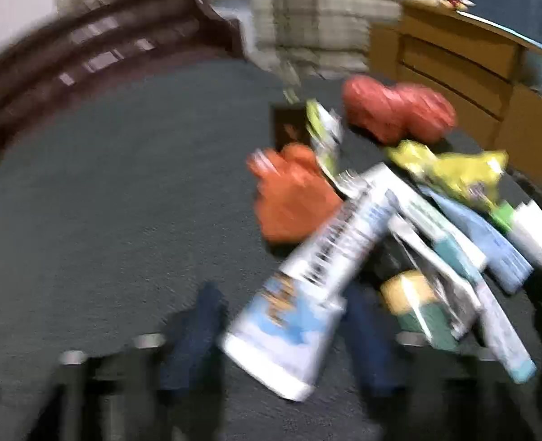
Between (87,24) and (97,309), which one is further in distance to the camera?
(87,24)

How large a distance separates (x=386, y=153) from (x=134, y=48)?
1.904 metres

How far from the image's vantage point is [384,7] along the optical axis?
130.5 cm

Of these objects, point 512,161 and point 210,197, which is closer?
point 210,197

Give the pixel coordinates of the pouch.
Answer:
(303, 302)

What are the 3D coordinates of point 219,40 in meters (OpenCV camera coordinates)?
(-0.325, -1.098, 1.413)

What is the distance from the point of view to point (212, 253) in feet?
0.459

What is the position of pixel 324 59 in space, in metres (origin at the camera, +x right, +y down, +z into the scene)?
(0.383, -1.171, 1.741)

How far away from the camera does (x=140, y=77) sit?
4.106 ft

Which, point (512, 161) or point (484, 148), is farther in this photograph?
point (484, 148)

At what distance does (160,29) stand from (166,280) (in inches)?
78.42

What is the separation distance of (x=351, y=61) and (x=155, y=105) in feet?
6.248

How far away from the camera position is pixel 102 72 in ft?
4.429

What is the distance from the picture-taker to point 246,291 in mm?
124

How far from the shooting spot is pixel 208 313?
8.8cm

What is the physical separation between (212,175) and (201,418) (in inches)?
5.78

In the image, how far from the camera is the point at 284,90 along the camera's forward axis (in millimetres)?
277

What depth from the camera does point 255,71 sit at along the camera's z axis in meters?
0.360
